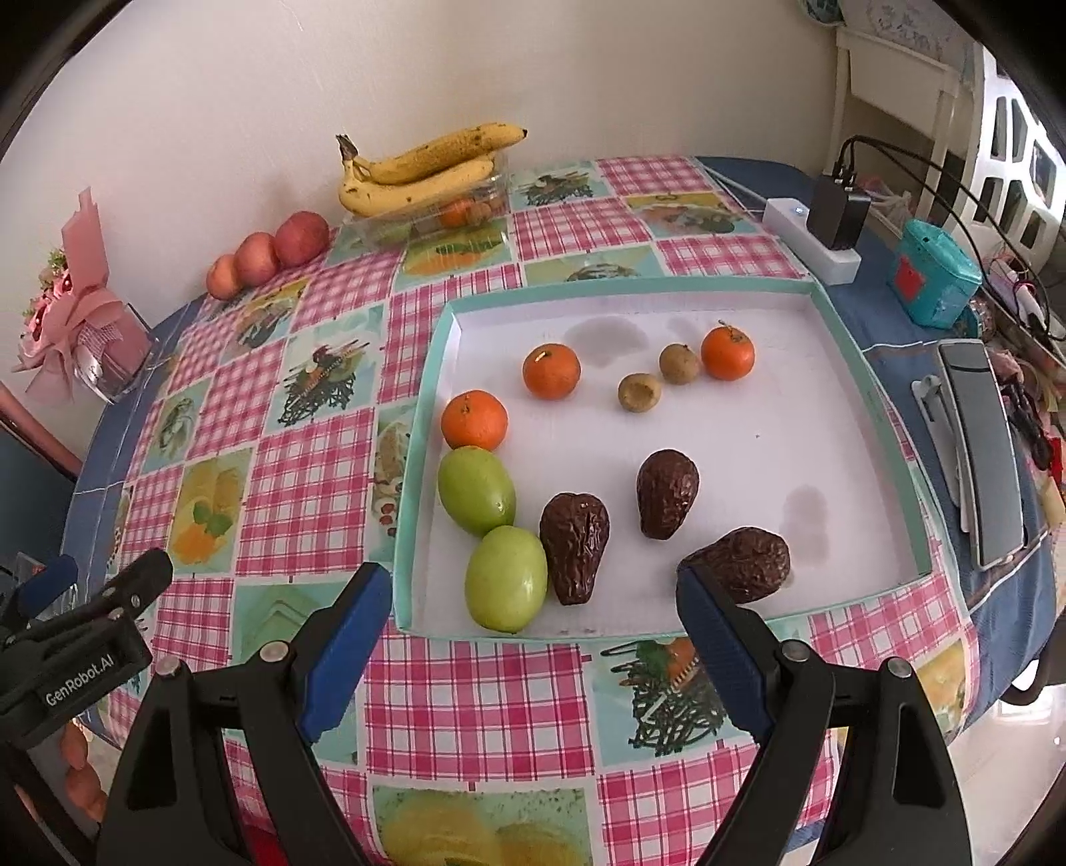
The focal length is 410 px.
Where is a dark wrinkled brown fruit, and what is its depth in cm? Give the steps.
Pixel: (575, 527)
Opposite edges: (574, 493), (574, 604)
Span in pixels = 604 - 493 = 111 px
Physical span ≈ 5.4 cm
Depth = focal length · physical span / span in pixels = 410 · 5.4 / 111 = 19.9 cm
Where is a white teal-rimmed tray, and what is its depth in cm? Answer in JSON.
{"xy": [793, 449], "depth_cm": 21.7}
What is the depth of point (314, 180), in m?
0.426
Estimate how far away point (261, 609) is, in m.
0.227
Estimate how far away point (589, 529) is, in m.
0.192
